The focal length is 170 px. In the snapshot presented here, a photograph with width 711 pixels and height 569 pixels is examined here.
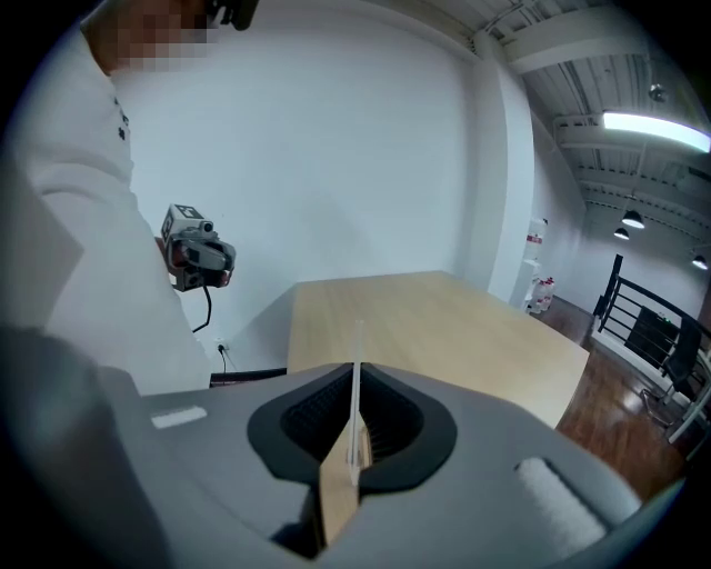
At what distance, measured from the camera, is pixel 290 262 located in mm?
871

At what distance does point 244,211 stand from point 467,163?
147.2 centimetres

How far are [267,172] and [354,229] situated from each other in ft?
1.77

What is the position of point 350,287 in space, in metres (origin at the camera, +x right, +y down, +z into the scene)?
(-0.033, 0.025, 0.863)

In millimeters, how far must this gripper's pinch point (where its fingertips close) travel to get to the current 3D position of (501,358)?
562

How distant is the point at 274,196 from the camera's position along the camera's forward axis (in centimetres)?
73.1

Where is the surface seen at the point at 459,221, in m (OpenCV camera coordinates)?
(0.757, -0.449, 1.091)

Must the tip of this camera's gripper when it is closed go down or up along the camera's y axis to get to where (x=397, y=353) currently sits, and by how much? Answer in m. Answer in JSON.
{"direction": "down", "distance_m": 0.150}

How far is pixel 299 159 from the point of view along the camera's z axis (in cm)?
69.8

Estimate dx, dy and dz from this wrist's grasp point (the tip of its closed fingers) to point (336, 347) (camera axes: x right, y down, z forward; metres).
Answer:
(-0.054, 0.138, 0.365)

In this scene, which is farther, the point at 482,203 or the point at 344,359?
the point at 482,203

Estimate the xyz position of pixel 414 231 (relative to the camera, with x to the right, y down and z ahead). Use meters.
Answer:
(0.370, -0.323, 1.014)

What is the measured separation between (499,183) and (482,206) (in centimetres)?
20.7

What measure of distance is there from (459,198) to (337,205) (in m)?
0.88

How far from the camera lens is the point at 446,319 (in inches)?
23.48

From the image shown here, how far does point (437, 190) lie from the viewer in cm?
95.6

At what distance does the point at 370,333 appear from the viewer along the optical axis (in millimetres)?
528

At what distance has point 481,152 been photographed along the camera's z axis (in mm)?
911

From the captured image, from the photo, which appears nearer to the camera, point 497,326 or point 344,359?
point 344,359

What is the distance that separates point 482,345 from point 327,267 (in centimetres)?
80.7

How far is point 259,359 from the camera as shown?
1.03 m

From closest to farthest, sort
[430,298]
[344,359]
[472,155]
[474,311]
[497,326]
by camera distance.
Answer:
[344,359], [497,326], [474,311], [430,298], [472,155]

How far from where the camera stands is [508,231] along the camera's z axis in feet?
3.15

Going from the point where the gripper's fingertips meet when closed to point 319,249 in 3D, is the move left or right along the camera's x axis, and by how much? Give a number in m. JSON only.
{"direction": "left", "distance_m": 0.197}

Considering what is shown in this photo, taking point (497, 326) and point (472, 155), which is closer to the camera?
point (497, 326)

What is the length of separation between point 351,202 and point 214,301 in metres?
0.97

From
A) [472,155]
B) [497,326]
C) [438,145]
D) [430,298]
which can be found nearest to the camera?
[497,326]
